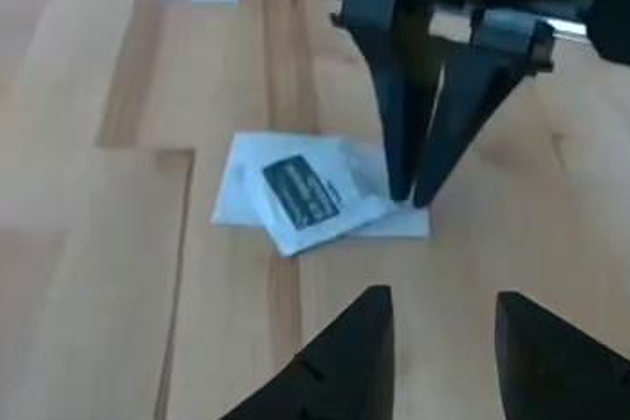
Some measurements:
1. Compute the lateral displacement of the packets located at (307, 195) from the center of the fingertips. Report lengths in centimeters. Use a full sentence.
The left/right displacement of the packets located at (307, 195) relative to the tool tip is 4.9 cm left.
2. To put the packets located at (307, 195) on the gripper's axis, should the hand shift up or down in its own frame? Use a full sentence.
For pointing at the packets located at (307, 195), the required vertical shift in the end effector's frame is down.
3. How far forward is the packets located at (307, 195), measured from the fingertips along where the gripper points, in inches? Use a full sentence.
Projected onto the approach axis, the distance from the fingertips to the packets located at (307, 195) comes to 5.5 in.
